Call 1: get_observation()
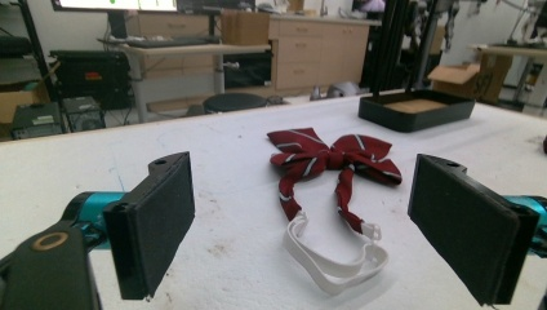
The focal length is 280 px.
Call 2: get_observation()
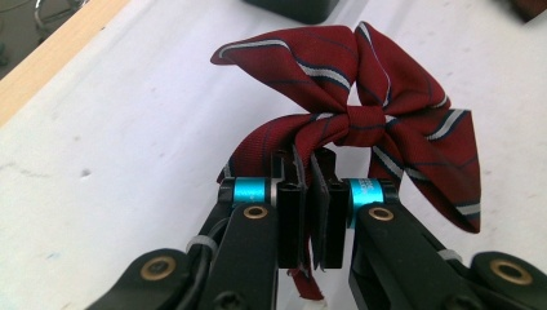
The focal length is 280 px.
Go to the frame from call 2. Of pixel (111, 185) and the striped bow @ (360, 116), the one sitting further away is pixel (111, 185).
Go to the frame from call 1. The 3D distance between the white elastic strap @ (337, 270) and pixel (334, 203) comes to eight centimetres.
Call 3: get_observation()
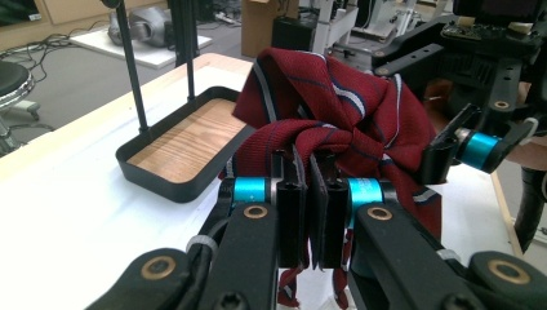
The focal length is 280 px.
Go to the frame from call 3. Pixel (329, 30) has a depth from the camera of one hundred ninety-eight centimetres.
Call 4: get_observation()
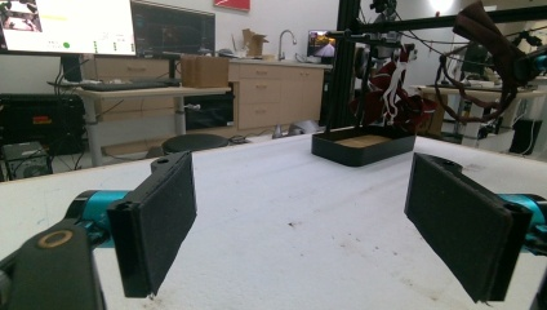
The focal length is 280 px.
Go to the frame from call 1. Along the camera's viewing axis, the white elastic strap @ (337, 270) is seventeen centimetres out.
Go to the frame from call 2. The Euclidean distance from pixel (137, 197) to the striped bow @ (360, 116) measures seventeen centimetres.
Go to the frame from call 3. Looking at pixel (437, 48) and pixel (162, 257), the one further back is pixel (437, 48).
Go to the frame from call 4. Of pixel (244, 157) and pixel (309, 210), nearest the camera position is pixel (309, 210).
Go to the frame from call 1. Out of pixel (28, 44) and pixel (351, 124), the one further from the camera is pixel (28, 44).
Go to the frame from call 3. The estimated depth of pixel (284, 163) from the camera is nine centimetres.
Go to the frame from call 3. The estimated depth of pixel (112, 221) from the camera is twenty-seven centimetres.
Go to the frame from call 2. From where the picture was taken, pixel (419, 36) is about twenty-five centimetres away.
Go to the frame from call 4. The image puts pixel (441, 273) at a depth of twenty centimetres.
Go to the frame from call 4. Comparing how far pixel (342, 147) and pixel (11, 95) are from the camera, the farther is pixel (11, 95).
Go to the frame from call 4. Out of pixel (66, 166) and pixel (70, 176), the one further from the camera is pixel (66, 166).
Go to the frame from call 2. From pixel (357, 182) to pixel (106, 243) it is eighteen centimetres.
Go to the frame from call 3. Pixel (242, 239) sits six centimetres from the camera.
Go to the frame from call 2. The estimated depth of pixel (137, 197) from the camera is twenty centimetres.
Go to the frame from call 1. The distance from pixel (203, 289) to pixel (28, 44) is two hundred eighty-five centimetres.
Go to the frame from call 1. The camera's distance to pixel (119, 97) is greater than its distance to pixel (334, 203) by two hundred seven centimetres.
